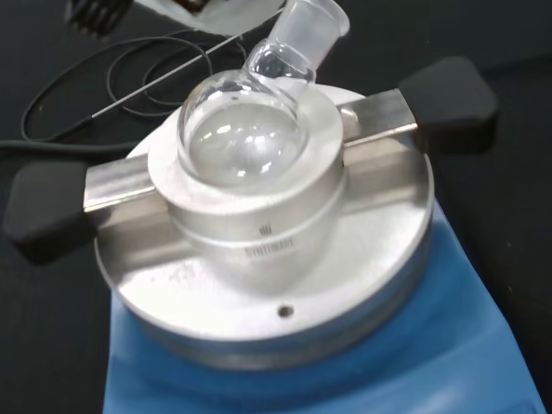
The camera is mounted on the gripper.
distance the spot at (53, 329) and the round-bottom flask at (249, 128)
(in inches) Round it.
Answer:
roughly 7 in
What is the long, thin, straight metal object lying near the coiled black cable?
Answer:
It is a thin metal probe, probably a temperature sensor.
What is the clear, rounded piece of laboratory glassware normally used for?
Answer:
Holding or heating liquids
Could you tell me how far apart the spot at (348, 47) and the metal heating block at (263, 221) really are? (in inches) Round it.
Answer:
roughly 11 in
What is the distance between the camera and the round-bottom flask at (249, 128)? (in inches) Round it.
Answer:
roughly 9 in
Need the closer of the spot at (53, 329) and the metal heating block at (263, 221) to the camera.
Answer:
the metal heating block at (263, 221)
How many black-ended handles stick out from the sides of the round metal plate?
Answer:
There are two black-ended handles.
